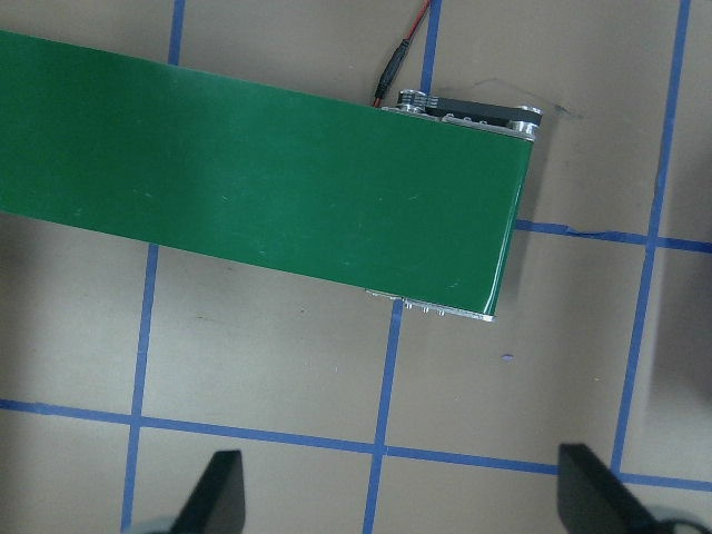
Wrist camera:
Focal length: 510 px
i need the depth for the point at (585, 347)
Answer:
51.0 centimeters
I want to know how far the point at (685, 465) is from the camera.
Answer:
51.7 centimeters
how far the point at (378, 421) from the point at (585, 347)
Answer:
21.8 centimeters
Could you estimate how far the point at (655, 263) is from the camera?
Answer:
50.4 centimeters
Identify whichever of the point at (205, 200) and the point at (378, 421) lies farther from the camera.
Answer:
The point at (378, 421)
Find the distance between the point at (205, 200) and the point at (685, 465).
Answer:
53.4 centimeters
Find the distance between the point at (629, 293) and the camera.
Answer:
50.6 centimeters
